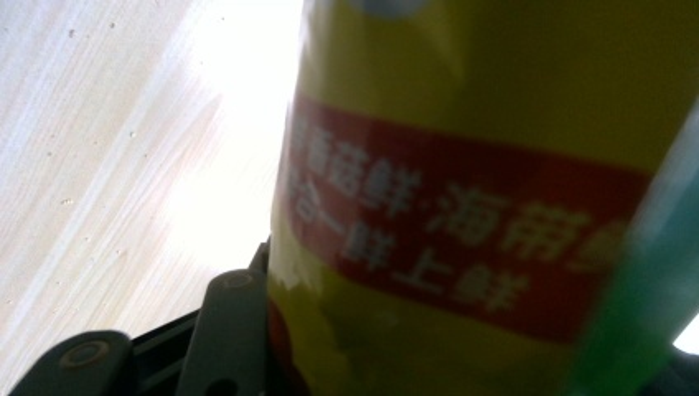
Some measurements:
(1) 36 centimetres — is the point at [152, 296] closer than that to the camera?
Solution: Yes.
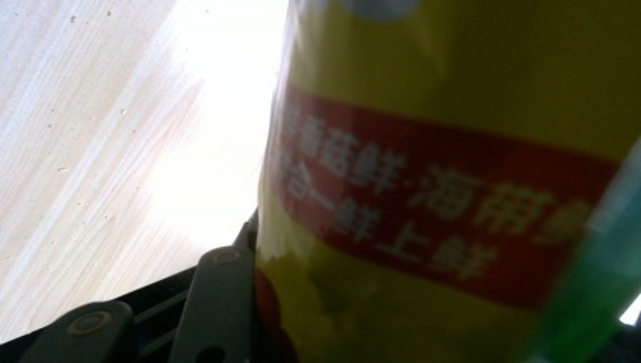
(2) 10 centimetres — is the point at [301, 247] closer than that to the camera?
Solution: Yes.
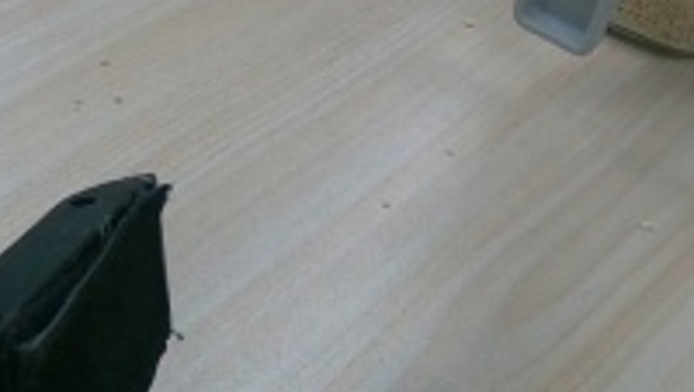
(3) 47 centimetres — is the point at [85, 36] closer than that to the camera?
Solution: Yes.
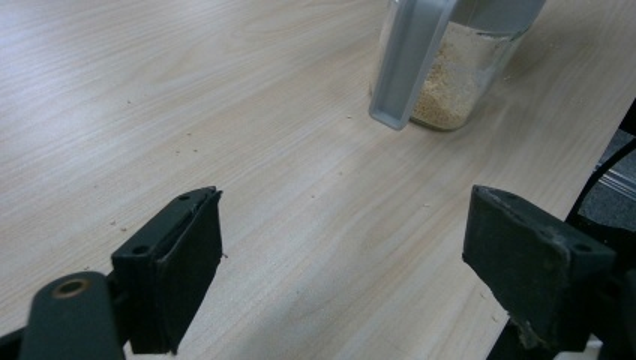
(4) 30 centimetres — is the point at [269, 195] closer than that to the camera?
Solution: Yes.
